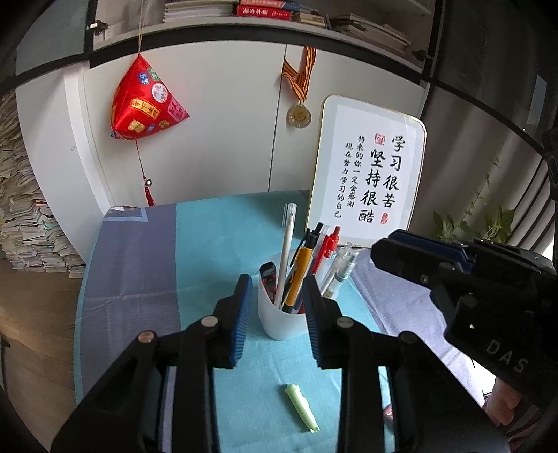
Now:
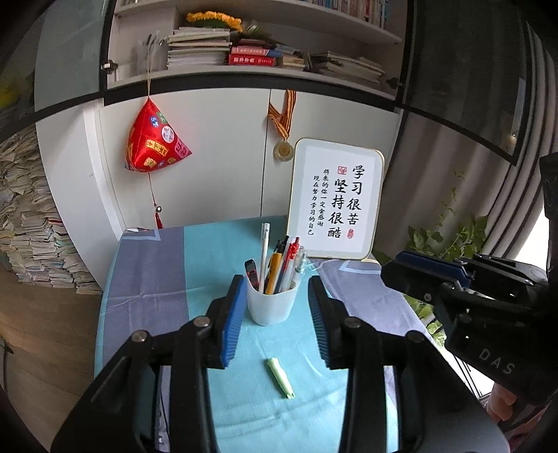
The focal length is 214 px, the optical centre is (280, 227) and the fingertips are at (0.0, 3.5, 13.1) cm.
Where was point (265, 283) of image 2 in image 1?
[286, 288]
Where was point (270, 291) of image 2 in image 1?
[291, 300]
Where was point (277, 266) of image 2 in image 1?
[304, 266]
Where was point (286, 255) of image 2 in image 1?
[318, 251]
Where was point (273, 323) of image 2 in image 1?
[291, 337]
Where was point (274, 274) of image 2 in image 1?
[300, 277]
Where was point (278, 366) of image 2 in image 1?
[299, 394]
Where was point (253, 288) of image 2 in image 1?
[268, 296]
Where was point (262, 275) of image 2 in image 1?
[282, 275]
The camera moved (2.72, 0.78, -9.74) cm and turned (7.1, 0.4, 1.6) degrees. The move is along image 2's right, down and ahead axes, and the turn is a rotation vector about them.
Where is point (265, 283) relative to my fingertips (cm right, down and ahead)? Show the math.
Same point in image 1: (286, 288)
Lens distortion: small
With the camera's turn undone = (286, 288) rotated by (-7.1, -0.4, -1.6) degrees = (287, 318)
Shift in y = 318 - 283 = 35 px
Pixels from centre = 318 - 227 = 91 px
Depth = (focal length * move down - pixels from centre * move ahead) / shift = (214 * 0.78 - 91 * (-9.74)) / 35 = (166.92 - (-886.34)) / 35 = 1053.26 / 35 = 30.1 cm
Right of the camera: about -2.1 cm
Down from the camera: about 8.1 cm
Offset = (right, down, depth) - fingertips = (-2.1, 8.1, 30.1) - (0.0, 3.5, 13.1) = (-2.1, 4.6, 17.0) cm
Between the fingers? no
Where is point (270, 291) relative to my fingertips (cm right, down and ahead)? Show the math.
Same point in image 1: (291, 300)
Lens distortion: small
With the camera's turn undone = (291, 300) rotated by (-7.1, -0.4, -1.6) degrees = (293, 331)
Shift in y = 331 - 291 = 40 px
Pixels from centre = 331 - 227 = 104 px
Depth = (focal length * move down - pixels from centre * move ahead) / shift = (214 * 0.78 - 104 * (-9.74)) / 40 = (166.92 - (-1012.96)) / 40 = 1179.88 / 40 = 29.5 cm
Right of the camera: about -1.5 cm
Down from the camera: about 9.1 cm
Offset = (right, down, depth) - fingertips = (-1.5, 9.1, 29.5) - (0.0, 3.5, 13.1) = (-1.5, 5.6, 16.4) cm
Between the fingers? no
